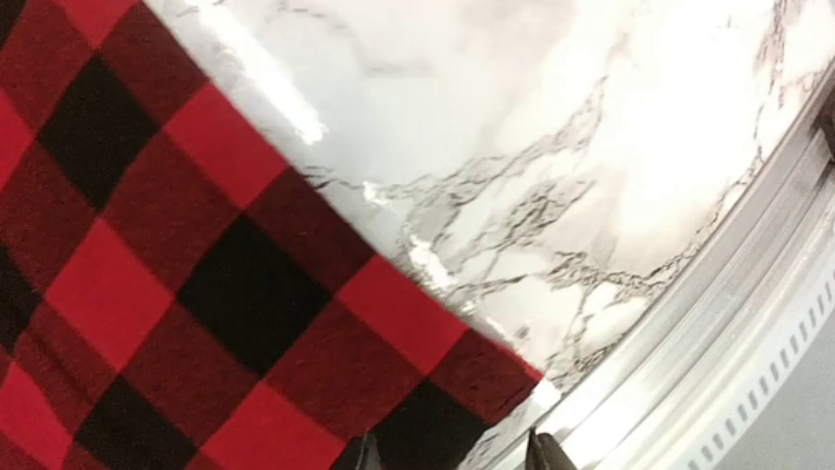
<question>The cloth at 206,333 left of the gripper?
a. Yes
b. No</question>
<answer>a</answer>
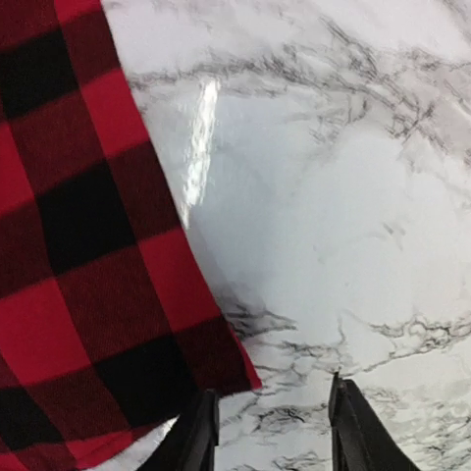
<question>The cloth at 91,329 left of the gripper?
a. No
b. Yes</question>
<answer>b</answer>
